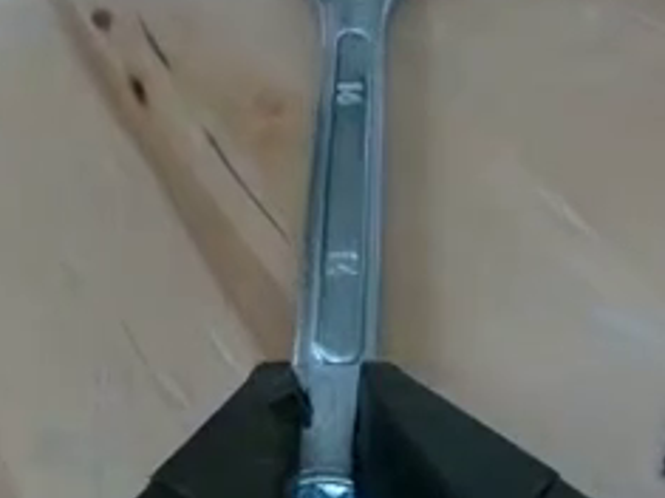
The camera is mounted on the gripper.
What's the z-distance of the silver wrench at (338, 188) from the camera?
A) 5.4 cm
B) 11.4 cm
B
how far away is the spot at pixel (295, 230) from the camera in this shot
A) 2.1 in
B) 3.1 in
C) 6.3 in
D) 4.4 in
D
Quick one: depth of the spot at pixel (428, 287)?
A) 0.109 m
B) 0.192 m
A
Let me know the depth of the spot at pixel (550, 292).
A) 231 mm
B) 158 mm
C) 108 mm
C
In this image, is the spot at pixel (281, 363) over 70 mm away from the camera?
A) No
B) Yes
B
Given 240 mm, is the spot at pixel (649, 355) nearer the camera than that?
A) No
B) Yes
B
